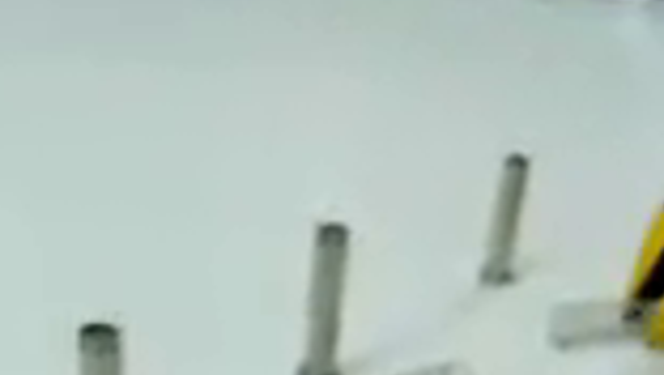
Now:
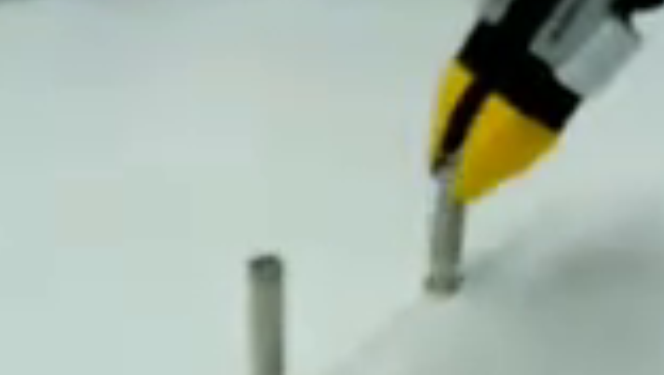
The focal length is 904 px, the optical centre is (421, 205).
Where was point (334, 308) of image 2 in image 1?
[392, 283]
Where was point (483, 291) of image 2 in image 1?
[534, 287]
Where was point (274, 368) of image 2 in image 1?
[329, 331]
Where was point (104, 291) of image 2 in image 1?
[176, 245]
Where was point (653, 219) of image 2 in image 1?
out of view
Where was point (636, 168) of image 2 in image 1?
out of view
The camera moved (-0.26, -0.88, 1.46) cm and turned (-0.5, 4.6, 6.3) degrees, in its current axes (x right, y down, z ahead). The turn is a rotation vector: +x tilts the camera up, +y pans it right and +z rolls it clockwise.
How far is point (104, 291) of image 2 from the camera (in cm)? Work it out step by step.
Same point in image 1: (176, 245)
Lens distortion: too large to triangulate
Estimated depth ≈ 37.4 cm
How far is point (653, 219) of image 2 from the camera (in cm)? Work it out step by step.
Same point in image 1: out of view, so can't triangulate
Estimated depth ≈ 49.4 cm
